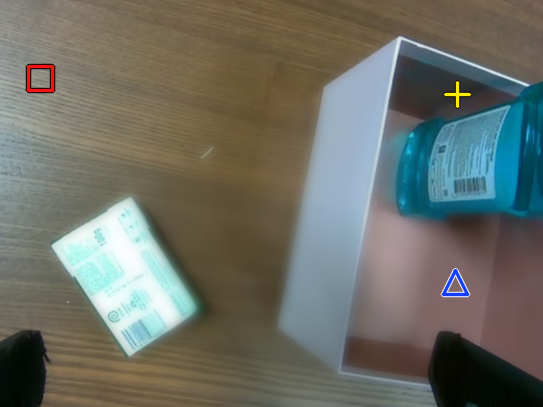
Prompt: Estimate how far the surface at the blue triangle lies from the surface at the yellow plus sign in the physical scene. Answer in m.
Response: 0.16

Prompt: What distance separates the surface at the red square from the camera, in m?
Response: 0.25

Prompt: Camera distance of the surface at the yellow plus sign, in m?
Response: 0.29

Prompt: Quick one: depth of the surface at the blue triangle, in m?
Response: 0.35

